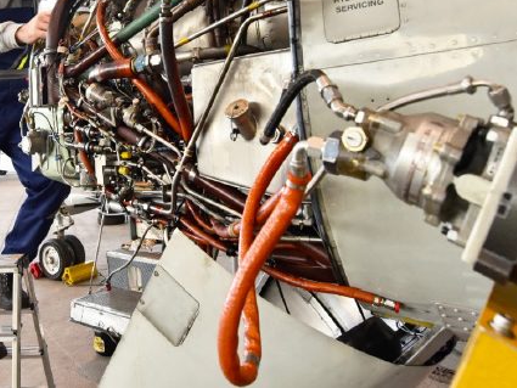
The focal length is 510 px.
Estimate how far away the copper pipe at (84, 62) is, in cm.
189.9
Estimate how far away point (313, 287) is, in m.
1.161
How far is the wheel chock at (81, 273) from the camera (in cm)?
346.1
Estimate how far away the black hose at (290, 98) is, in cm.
97.1
